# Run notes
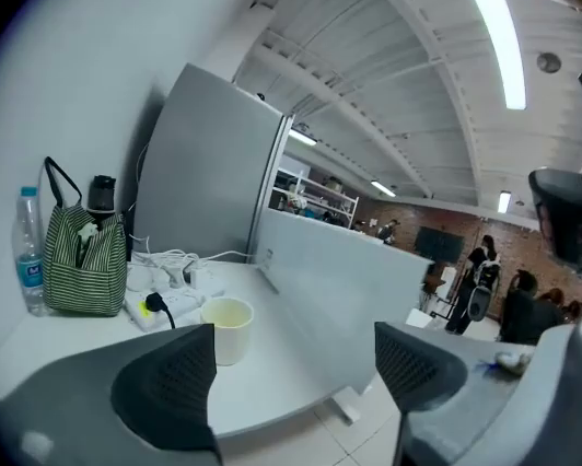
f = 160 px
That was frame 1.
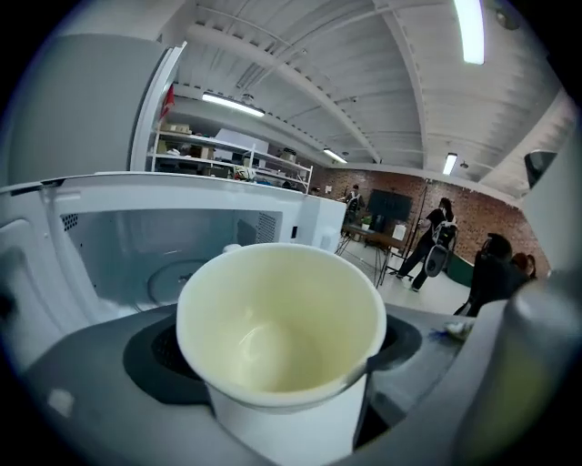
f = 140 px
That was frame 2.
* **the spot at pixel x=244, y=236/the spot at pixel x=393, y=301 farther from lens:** the spot at pixel x=393, y=301
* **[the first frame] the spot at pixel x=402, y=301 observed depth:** 17.7 centimetres
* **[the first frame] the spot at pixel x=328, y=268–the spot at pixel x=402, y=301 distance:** 16.1 centimetres
